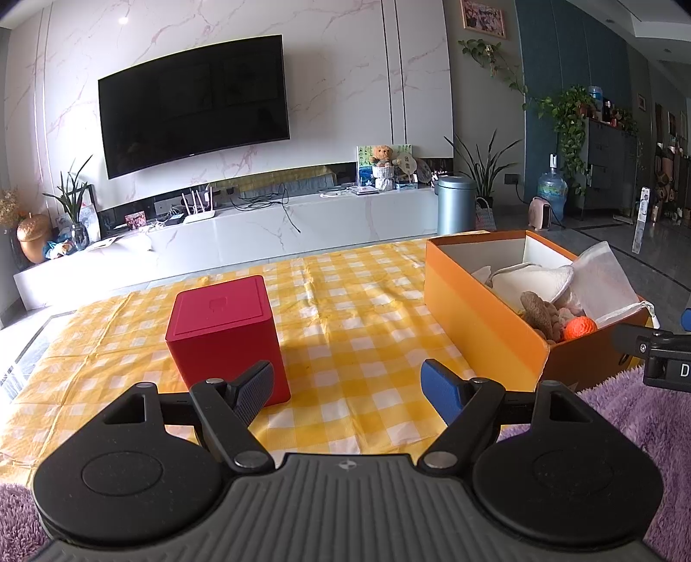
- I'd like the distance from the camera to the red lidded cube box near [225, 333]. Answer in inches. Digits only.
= 11.5
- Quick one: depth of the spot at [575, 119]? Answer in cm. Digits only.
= 191.5
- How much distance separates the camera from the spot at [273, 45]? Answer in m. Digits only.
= 1.436
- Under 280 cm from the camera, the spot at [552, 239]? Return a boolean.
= true
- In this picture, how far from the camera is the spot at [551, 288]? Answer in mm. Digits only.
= 366
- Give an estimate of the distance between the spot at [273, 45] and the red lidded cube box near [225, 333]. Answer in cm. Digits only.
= 186.8
